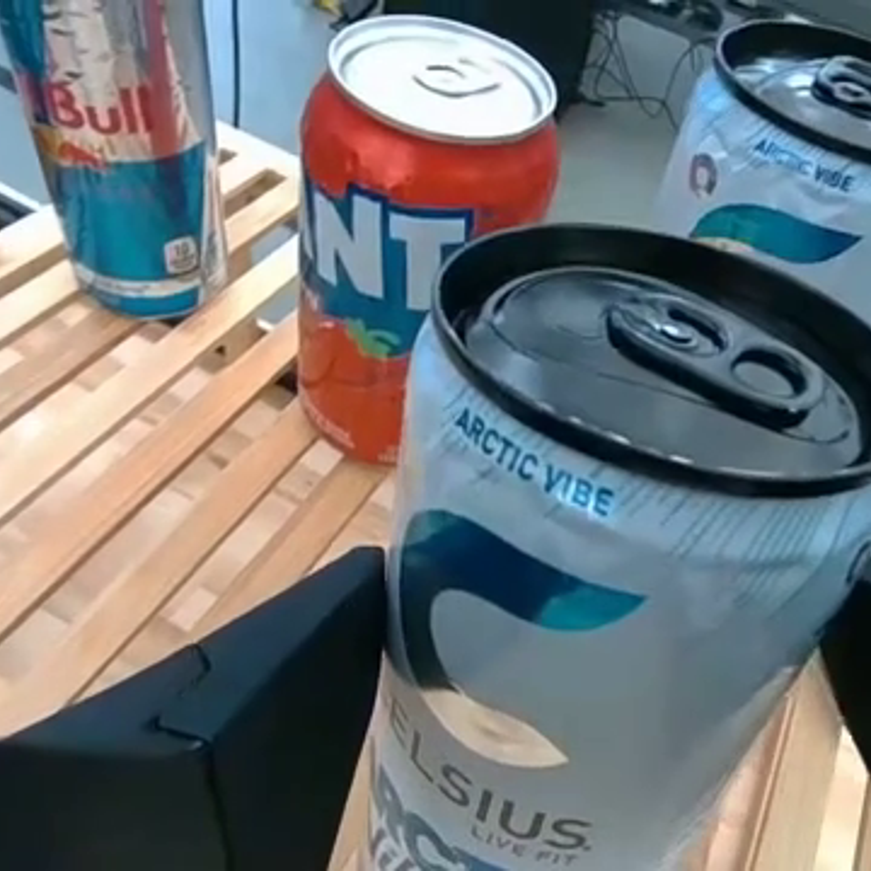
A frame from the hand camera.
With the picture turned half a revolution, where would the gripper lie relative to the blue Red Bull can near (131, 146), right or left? Left.
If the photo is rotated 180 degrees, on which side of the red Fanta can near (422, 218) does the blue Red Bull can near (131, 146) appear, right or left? Right.
